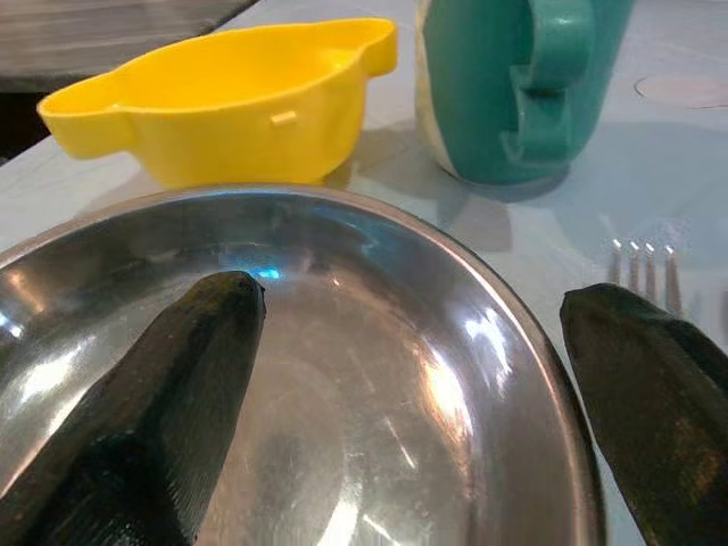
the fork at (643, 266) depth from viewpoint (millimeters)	160
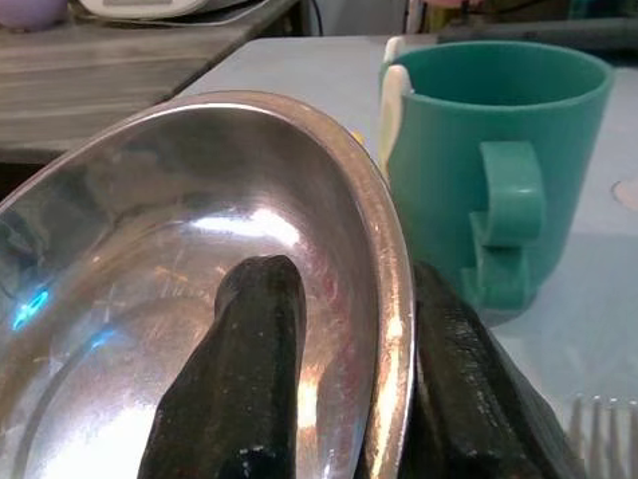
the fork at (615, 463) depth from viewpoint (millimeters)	165
